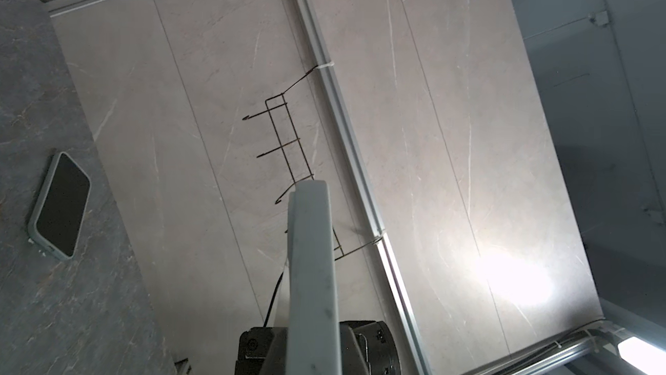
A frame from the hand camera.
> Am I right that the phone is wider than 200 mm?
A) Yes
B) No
B
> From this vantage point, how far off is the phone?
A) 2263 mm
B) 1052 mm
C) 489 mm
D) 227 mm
C
